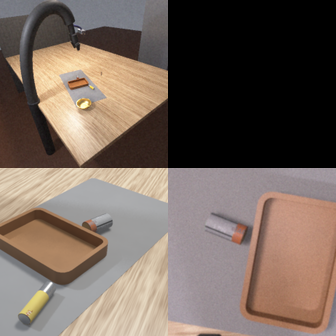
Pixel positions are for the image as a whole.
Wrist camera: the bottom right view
Operator: How far into the scene is the tray at (294, 261), counting from the camera? (Unit: inches)
Robot: 16.6
Operator: How far into the scene is the battery at (226, 228), counting from the camera? (Unit: inches)
Robot: 16.0
Operator: How far into the scene is pixel (297, 293), counting from the camera? (Unit: inches)
Robot: 16.8
Operator: How far into the scene is pixel (240, 199), counting from the camera? (Unit: inches)
Robot: 16.7
Operator: How far into the scene is pixel (227, 224), counting from the camera? (Unit: inches)
Robot: 16.1
Operator: How far into the scene is pixel (274, 298), counting from the camera? (Unit: inches)
Robot: 17.0
